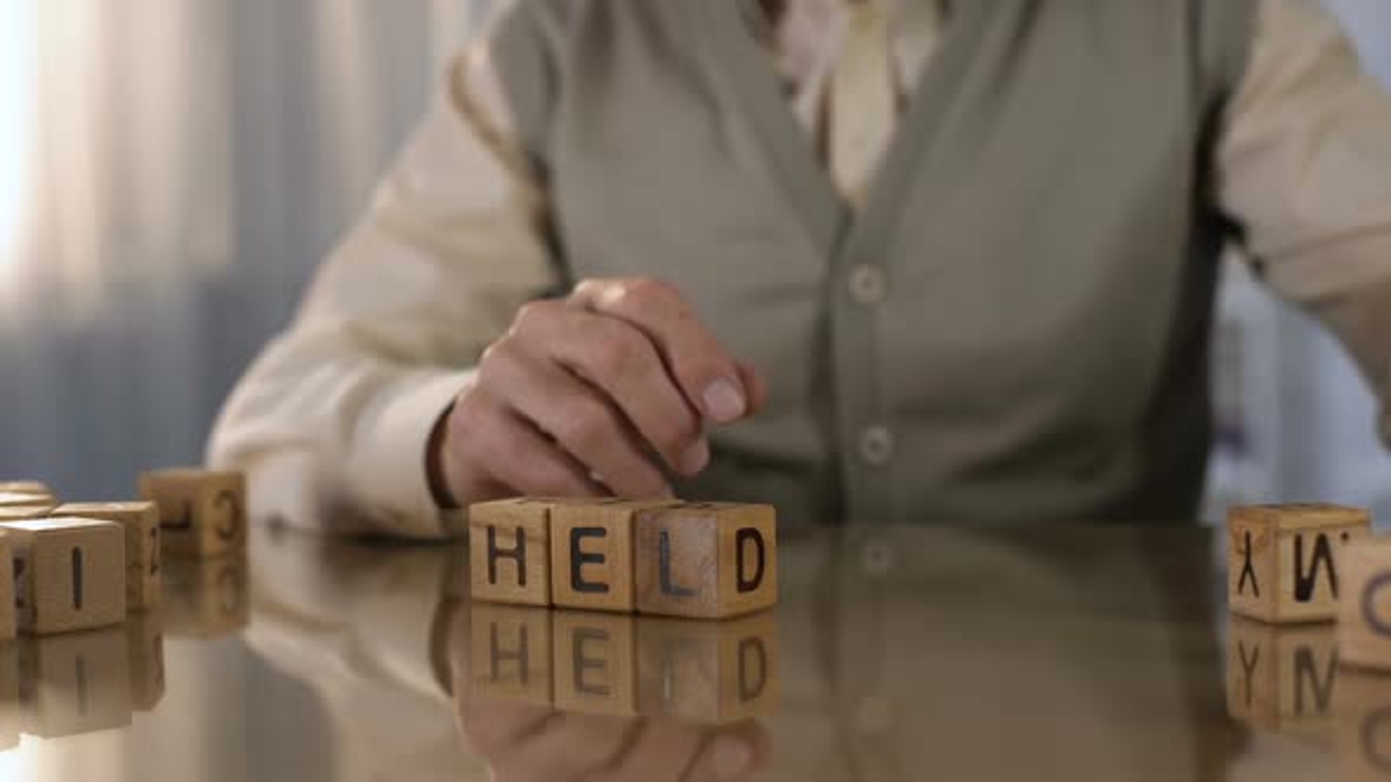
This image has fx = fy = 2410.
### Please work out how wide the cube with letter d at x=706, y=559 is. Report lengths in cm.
Maybe 3.5 centimetres.

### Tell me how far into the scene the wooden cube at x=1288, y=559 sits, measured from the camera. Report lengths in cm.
Estimated at 70.8 centimetres.

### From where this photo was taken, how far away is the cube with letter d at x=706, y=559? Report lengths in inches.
Estimated at 28.7 inches.

